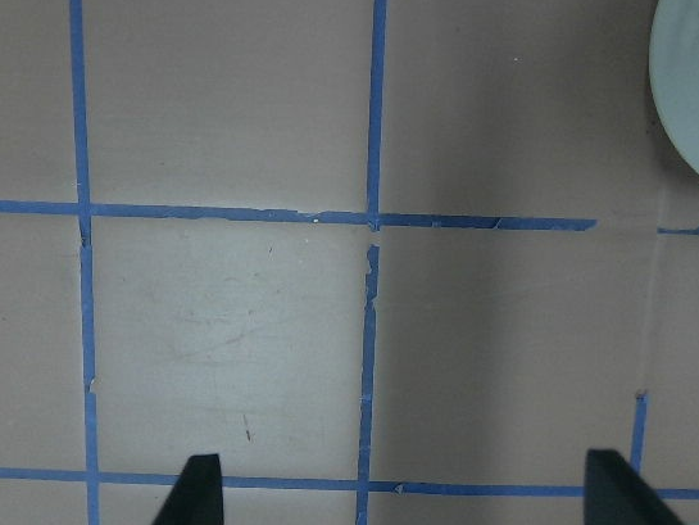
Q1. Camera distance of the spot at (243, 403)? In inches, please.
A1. 20.4 inches

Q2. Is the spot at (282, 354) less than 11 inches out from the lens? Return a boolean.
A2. False

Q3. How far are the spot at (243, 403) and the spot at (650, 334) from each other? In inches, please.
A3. 14.0 inches

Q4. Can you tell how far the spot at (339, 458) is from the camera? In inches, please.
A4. 20.8 inches

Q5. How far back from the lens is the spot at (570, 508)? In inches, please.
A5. 21.1 inches

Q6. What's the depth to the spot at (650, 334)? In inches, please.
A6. 20.0 inches

